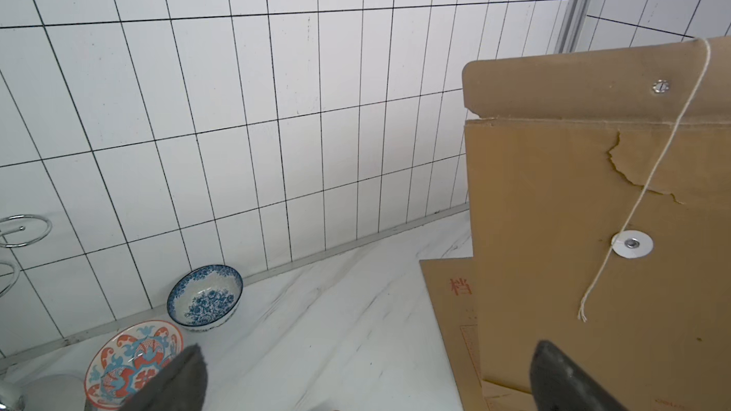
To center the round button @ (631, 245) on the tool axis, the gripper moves 19.5 cm to the right and 7.2 cm down.
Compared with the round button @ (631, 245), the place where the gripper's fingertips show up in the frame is lower.
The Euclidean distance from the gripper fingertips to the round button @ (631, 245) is 24.5 cm.
